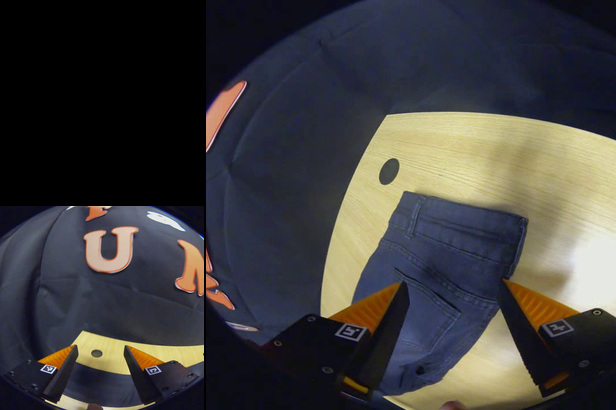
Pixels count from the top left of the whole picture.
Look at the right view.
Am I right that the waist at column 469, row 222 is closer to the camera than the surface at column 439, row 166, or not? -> Yes.
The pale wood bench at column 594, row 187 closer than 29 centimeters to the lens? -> Yes.
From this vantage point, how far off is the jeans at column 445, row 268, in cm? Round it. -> 21 centimeters.
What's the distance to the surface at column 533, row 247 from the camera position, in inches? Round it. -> 6 inches.
